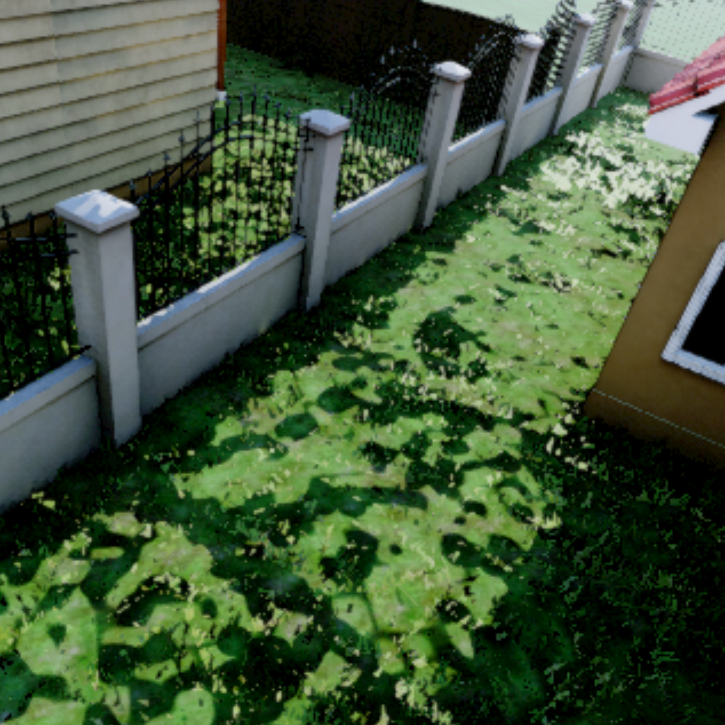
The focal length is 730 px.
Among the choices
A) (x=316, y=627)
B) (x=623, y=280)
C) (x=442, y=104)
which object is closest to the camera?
(x=316, y=627)

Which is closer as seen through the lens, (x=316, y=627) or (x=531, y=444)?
(x=316, y=627)

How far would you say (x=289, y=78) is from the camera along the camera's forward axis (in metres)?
17.3

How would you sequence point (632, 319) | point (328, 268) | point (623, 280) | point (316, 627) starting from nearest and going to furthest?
point (316, 627), point (632, 319), point (328, 268), point (623, 280)

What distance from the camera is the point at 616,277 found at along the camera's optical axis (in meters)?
11.8

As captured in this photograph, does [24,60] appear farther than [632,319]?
Yes

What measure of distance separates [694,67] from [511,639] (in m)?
5.78

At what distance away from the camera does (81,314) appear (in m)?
6.24

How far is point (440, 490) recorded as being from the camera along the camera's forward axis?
7169 mm

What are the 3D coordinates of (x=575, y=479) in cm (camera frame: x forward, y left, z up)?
(742, -219, -122)

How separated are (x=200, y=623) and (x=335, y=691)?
1.18 meters

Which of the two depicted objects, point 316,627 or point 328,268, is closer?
point 316,627

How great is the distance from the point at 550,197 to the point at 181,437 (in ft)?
31.0

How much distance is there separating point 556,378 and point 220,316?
13.7 feet

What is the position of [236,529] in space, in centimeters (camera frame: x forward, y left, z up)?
(635, 111, -150)

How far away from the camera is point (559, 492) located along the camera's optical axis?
7.43 m

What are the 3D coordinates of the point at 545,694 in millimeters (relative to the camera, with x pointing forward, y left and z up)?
(5469, -1436, -2606)

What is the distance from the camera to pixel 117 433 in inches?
270

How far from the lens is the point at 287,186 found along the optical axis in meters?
12.5

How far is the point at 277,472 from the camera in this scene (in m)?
7.02

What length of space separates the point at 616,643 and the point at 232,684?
322cm

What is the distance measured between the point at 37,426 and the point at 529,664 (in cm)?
448

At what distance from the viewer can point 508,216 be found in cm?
1302
